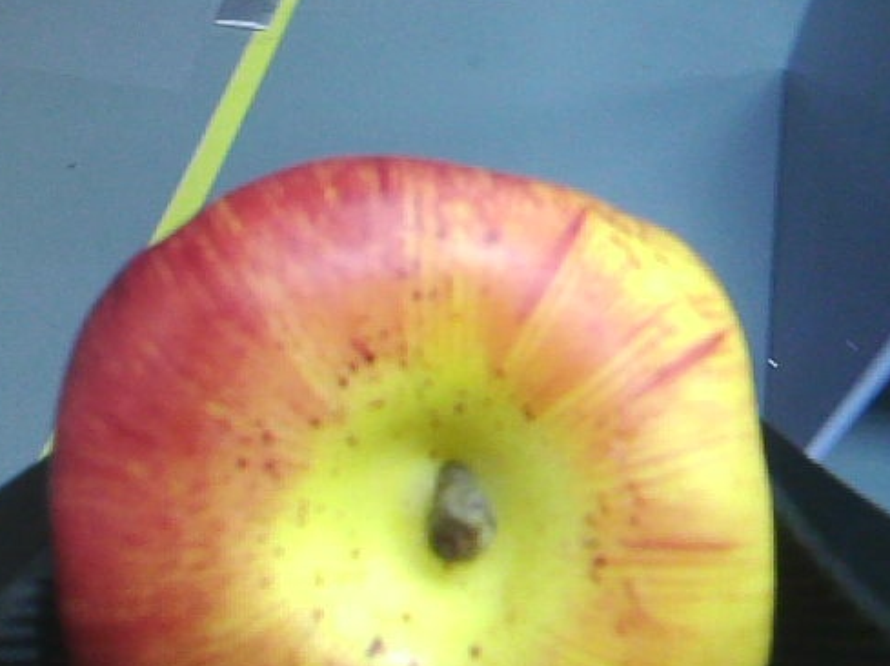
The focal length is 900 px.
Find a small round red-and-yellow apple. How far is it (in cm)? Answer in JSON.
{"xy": [412, 413], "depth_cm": 9.1}
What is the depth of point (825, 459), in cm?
123.3
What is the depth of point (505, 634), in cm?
8.8
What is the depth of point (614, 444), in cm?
8.9
